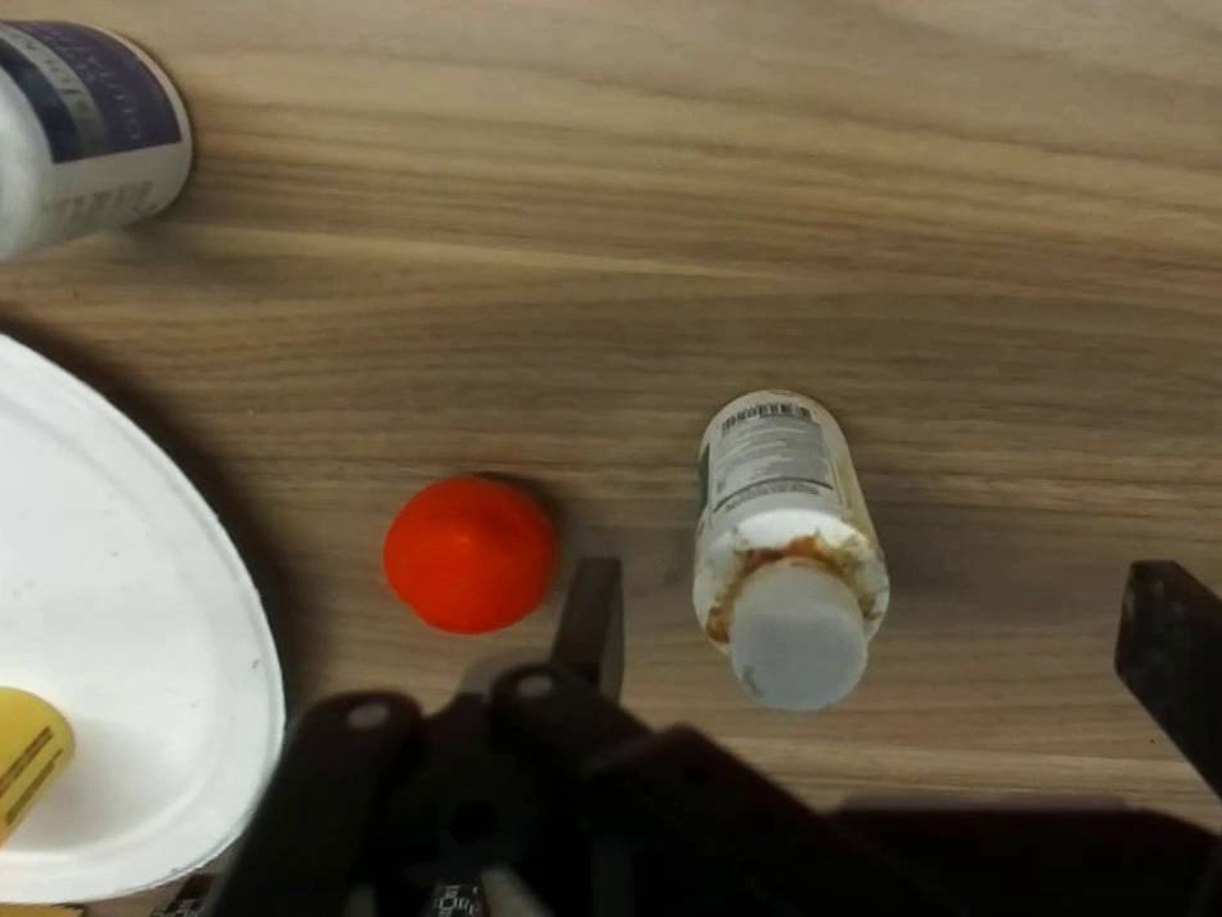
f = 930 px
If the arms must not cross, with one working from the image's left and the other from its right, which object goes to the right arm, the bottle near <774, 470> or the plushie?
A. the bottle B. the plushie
A

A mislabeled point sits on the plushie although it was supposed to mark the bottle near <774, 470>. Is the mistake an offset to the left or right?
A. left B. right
A

